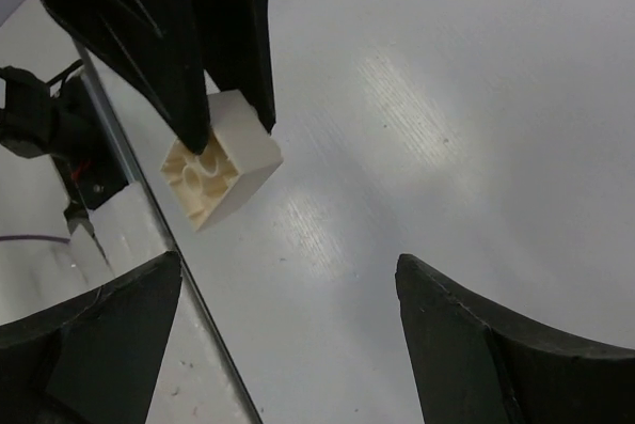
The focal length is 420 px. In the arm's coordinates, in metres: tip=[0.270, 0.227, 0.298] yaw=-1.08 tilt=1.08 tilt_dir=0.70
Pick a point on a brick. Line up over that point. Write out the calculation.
Brick: at (219, 159)
Spot straight below the gripper: (404, 273)
Error right in the picture ≈ -0.018 m
Error up in the picture ≈ 0.036 m
Picture right, in the arm's axes = (cos(yaw), sin(yaw)) = (cos(-1.08), sin(-1.08)) = (0.471, -0.882)
Picture up, in the arm's axes = (-sin(yaw), cos(yaw)) = (0.882, 0.471)
Move = error right × picture right + error up × picture up = -0.018 × (0.471, -0.882) + 0.036 × (0.882, 0.471) = (0.023, 0.033) m
Target = tip + move = (0.270, 0.227) + (0.023, 0.033) = (0.293, 0.260) m
Length of the move = √(0.023² + 0.033²) = 0.040 m
Lined up to begin with (within 0.02 m)? 0.040 ≥ 0.02, so no
